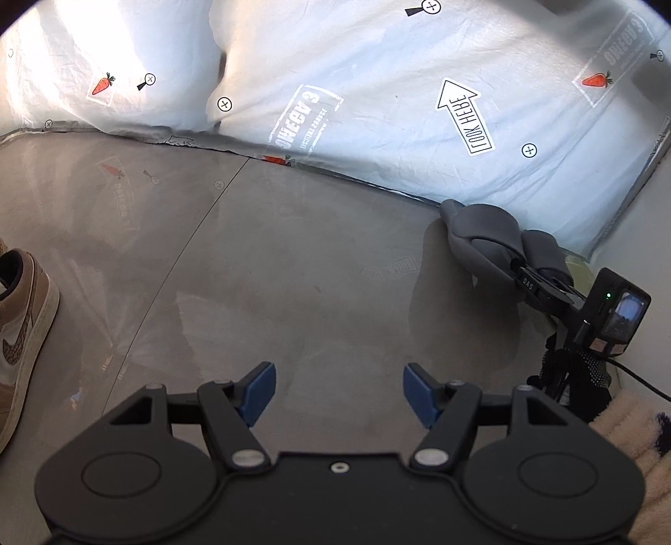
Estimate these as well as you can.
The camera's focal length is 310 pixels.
* **the surface at 215,205 distance from viewpoint:** 16.6 inches
* **distance between the surface at 560,97 and the surface at 157,274:** 25.4 inches
* **measured depth of the surface at 500,413:** 3.3 inches
